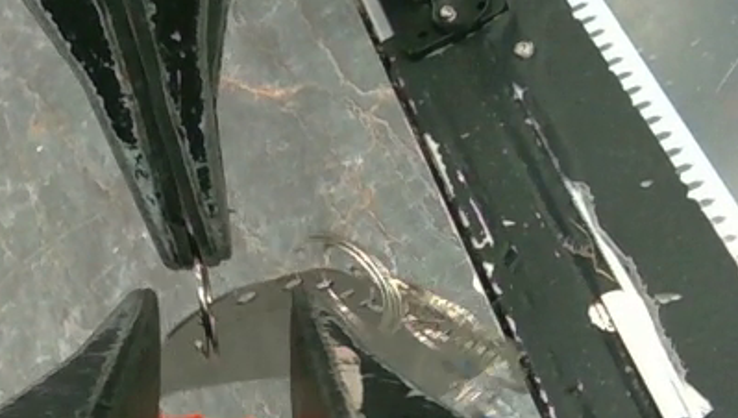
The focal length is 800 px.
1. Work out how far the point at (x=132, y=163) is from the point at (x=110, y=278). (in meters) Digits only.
0.439
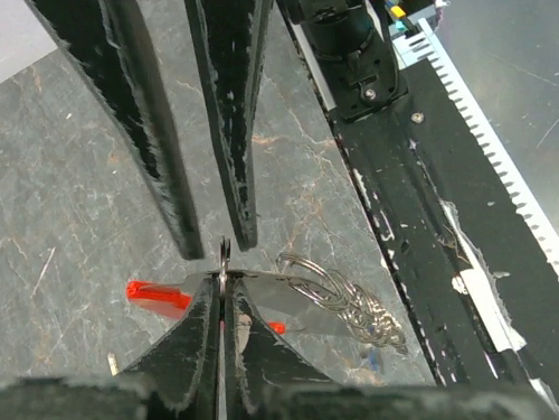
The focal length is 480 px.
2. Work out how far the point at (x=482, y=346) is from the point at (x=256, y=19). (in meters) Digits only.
0.375
